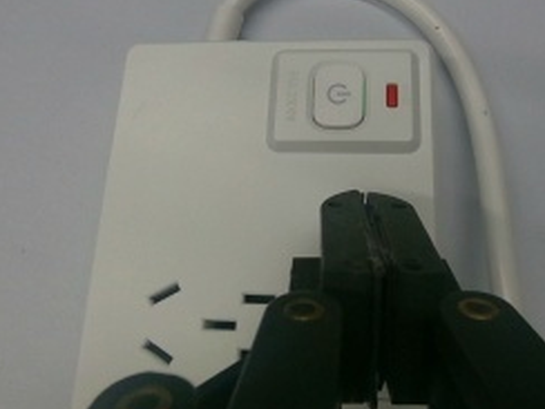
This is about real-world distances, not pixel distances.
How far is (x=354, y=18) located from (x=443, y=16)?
1.15 inches

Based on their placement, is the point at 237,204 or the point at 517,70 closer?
the point at 237,204

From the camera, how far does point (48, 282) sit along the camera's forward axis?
0.505 ft

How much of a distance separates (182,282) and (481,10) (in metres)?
0.126

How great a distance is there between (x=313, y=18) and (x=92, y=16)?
79 mm

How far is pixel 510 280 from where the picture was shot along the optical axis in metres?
0.115

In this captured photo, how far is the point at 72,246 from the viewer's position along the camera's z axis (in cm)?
15.6

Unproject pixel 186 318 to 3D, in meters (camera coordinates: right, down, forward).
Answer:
(-0.020, 0.027, 0.119)

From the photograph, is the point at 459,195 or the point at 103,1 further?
the point at 103,1

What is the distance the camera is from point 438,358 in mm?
62

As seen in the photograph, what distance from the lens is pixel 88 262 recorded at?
6.04 inches

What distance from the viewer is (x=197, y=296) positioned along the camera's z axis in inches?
4.71

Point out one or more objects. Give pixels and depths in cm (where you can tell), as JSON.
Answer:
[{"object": "strip", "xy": [217, 195], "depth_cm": 12.5}, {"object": "white cord", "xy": [456, 61]}, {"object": "small red light", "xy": [391, 97], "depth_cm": 12.2}]

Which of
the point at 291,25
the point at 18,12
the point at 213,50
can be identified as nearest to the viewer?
the point at 213,50

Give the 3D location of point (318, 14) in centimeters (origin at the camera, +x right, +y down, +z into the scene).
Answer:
(1.6, -6.4, 16.2)

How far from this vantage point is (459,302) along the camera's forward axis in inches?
2.44

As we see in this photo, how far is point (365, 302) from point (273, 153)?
6.6 cm

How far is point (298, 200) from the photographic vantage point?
0.121m
